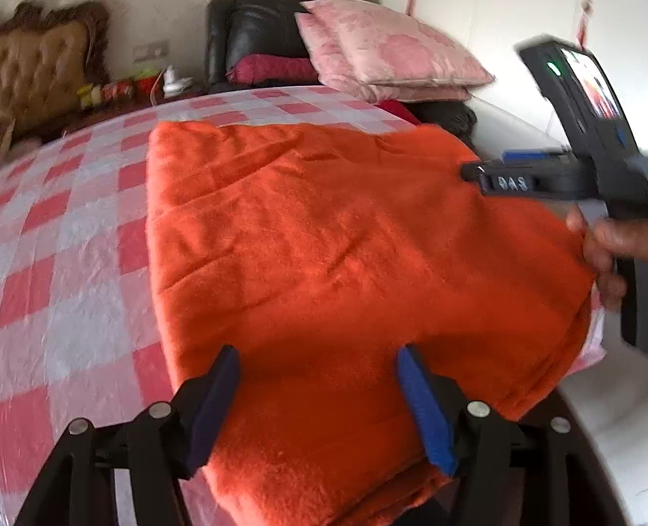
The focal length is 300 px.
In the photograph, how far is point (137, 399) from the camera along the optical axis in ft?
0.341

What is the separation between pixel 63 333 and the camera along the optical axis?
11.8 centimetres

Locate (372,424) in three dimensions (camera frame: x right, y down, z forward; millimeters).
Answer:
(17, 56, 94)

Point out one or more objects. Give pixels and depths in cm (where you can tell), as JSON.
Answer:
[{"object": "orange fleece pants", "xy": [321, 267], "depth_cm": 14.3}, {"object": "red-and-white checked table", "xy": [41, 306]}]

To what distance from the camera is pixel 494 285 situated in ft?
0.463

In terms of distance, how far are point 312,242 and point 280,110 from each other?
0.320 m

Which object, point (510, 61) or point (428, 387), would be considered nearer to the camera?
point (428, 387)

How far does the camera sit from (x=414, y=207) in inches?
7.06

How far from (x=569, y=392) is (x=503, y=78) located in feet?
3.512

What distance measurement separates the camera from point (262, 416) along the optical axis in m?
0.095

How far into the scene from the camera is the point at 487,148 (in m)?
0.920

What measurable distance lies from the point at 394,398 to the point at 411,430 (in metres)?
0.014

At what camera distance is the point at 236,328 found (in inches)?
4.79

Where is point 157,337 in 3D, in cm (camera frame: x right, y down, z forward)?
(-8.0, 3.5, 12.8)

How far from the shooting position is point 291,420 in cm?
9.5

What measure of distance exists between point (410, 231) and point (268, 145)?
0.106 metres

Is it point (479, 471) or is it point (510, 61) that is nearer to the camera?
point (479, 471)

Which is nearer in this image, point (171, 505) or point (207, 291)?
point (171, 505)
